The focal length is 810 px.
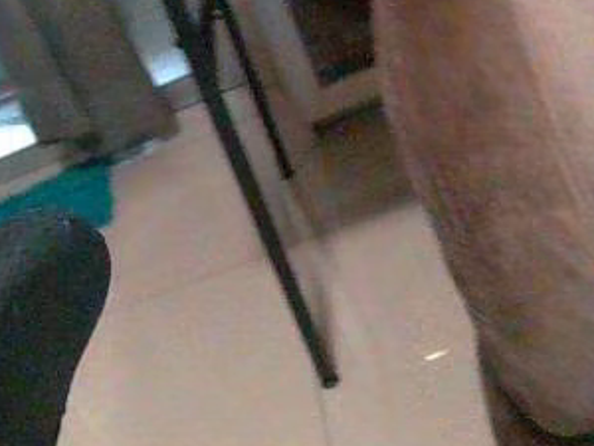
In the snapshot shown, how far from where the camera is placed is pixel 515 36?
474 millimetres

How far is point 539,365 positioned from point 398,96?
0.592 ft

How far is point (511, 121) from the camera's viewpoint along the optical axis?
458mm

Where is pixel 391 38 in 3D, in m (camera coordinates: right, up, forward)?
(0.060, 0.116, 0.506)

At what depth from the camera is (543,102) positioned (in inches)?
18.14

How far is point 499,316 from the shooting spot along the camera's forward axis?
1.537 feet

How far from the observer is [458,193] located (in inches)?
18.14

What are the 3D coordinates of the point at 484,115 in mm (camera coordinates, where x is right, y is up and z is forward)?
(108, 61, 462)

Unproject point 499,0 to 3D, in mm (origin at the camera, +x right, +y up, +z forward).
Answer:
(123, 135, 485)

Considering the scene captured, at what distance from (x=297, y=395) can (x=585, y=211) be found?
2.417 ft

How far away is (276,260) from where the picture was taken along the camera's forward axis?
101.5 cm

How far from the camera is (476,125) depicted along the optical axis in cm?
46.1

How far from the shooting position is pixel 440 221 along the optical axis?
469mm

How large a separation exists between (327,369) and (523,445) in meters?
0.558

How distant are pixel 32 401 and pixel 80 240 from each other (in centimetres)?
1.9

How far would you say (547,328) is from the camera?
464 millimetres
